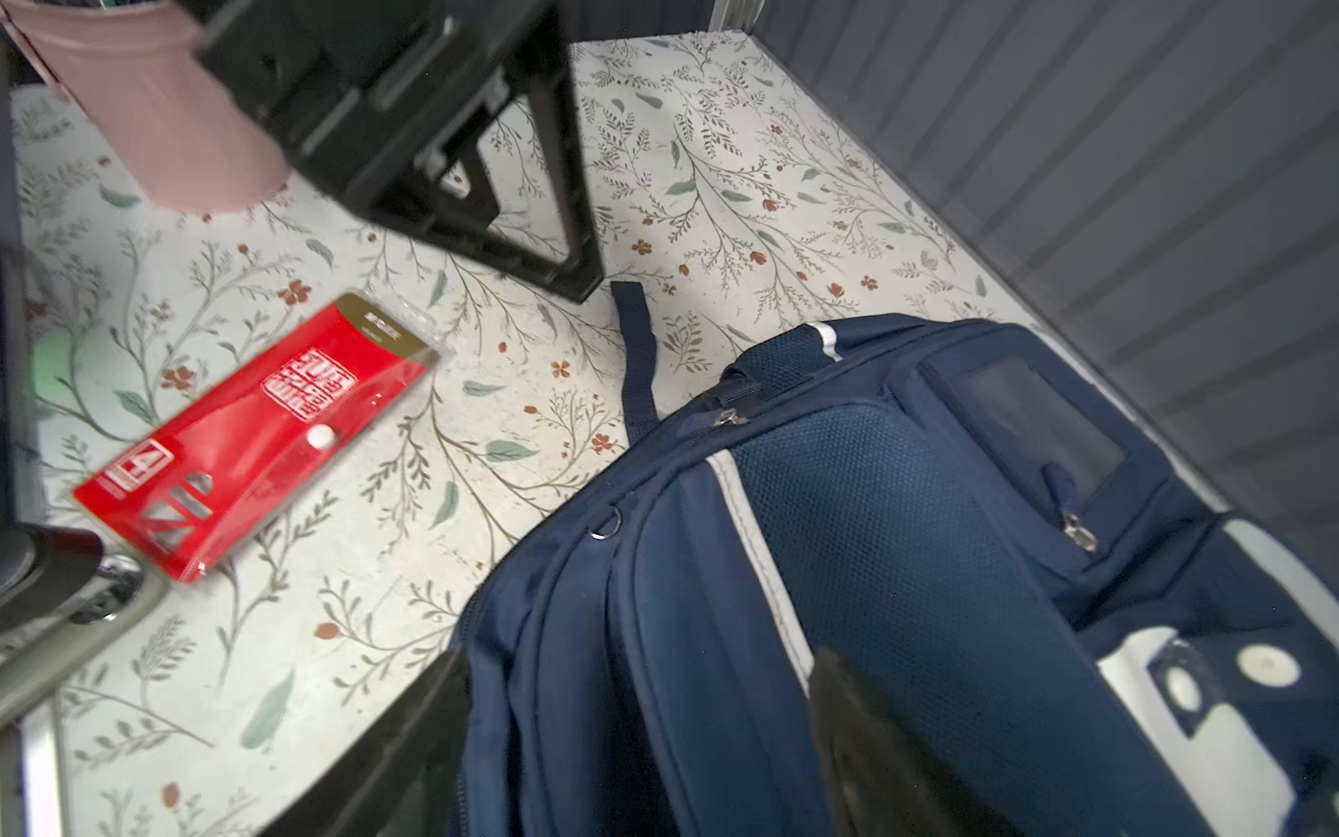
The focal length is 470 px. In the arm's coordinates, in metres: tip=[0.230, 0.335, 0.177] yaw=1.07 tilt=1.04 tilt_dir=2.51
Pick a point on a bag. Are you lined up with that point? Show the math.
Bag: at (899, 510)
Where the gripper would land, going straight down: (570, 704)
Error right in the image ≈ 0.112 m
Error up in the image ≈ 0.057 m
Image right, in the arm's axes = (cos(yaw), sin(yaw)) = (cos(1.07), sin(1.07)) = (0.480, 0.877)
Image up, in the arm's axes = (-sin(yaw), cos(yaw)) = (-0.877, 0.480)
Move = error right × image right + error up × image up = 0.112 × (0.480, 0.877) + 0.057 × (-0.877, 0.480) = (0.004, 0.126) m
Target = tip + move = (0.230, 0.335) + (0.004, 0.126) = (0.234, 0.461) m
Distance to move = √(0.004² + 0.126²) = 0.126 m
Lined up (within 0.02 m)? 0.126 ≥ 0.02, so no
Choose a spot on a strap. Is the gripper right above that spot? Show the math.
Strap: at (630, 300)
Where the gripper would land, going straight down: (570, 704)
Error right in the image ≈ 0.026 m
Error up in the image ≈ 0.249 m
Image right, in the arm's axes = (cos(yaw), sin(yaw)) = (cos(1.07), sin(1.07)) = (0.480, 0.877)
Image up, in the arm's axes = (-sin(yaw), cos(yaw)) = (-0.877, 0.480)
Move = error right × image right + error up × image up = 0.026 × (0.480, 0.877) + 0.249 × (-0.877, 0.480) = (-0.206, 0.142) m
Target = tip + move = (0.230, 0.335) + (-0.206, 0.142) = (0.024, 0.477) m
Distance to move = √((-0.206)² + 0.142²) = 0.250 m
Lined up (within 0.02 m)? 0.250 ≥ 0.02, so no
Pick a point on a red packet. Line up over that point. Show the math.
Red packet: at (192, 489)
Where the gripper would land, going straight down: (570, 704)
Error right in the image ≈ -0.193 m
Error up in the image ≈ 0.087 m
Image right, in the arm's axes = (cos(yaw), sin(yaw)) = (cos(1.07), sin(1.07)) = (0.480, 0.877)
Image up, in the arm's axes = (-sin(yaw), cos(yaw)) = (-0.877, 0.480)
Move = error right × image right + error up × image up = -0.193 × (0.480, 0.877) + 0.087 × (-0.877, 0.480) = (-0.169, -0.128) m
Target = tip + move = (0.230, 0.335) + (-0.169, -0.128) = (0.061, 0.207) m
Distance to move = √((-0.169)² + (-0.128)²) = 0.212 m
Already lined up (within 0.02 m)? 0.212 ≥ 0.02, so no
